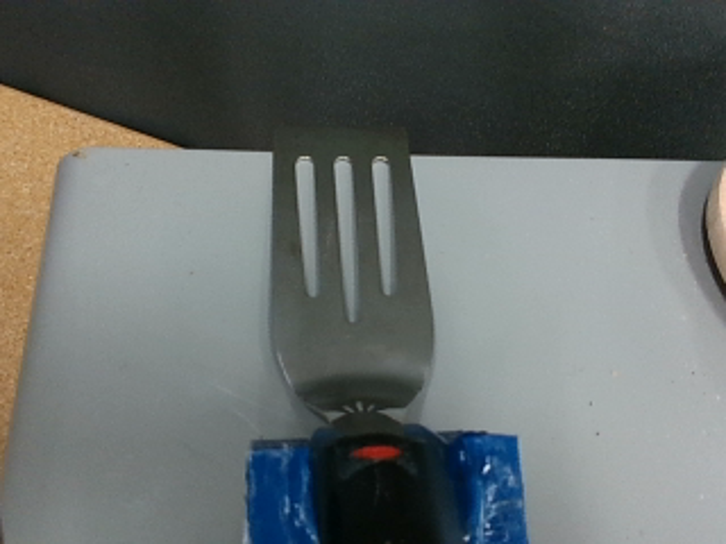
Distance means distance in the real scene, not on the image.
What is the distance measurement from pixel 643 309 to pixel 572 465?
0.167 ft

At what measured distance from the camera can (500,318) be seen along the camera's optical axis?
0.188 meters

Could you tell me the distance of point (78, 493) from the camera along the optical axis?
0.156 m

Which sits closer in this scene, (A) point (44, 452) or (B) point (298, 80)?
(A) point (44, 452)

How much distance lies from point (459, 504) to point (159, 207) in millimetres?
118

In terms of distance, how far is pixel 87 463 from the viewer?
0.159 m

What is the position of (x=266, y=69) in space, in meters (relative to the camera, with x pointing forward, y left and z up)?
(0.425, 0.066, 0.123)

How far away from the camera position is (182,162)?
0.201 meters

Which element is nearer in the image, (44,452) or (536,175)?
(44,452)

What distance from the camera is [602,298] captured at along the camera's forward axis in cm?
19.4

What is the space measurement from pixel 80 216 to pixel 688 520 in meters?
0.174

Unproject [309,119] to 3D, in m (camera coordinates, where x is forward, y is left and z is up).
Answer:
(0.446, 0.042, 0.098)

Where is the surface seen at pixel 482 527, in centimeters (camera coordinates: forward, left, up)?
(12.0, -1.8, -4.4)

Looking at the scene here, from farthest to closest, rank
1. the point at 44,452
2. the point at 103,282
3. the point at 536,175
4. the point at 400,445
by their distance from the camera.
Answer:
the point at 536,175, the point at 103,282, the point at 44,452, the point at 400,445

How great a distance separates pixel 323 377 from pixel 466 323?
4.3 centimetres

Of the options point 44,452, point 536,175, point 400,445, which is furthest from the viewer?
point 536,175

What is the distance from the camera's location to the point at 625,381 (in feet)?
0.600

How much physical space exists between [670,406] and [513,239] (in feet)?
0.199

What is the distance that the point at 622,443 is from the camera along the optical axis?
0.175 metres

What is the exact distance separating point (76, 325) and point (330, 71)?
0.892 ft

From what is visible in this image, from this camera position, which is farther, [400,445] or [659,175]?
[659,175]

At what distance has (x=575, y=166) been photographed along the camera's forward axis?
0.217 meters

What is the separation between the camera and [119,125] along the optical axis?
1.713ft
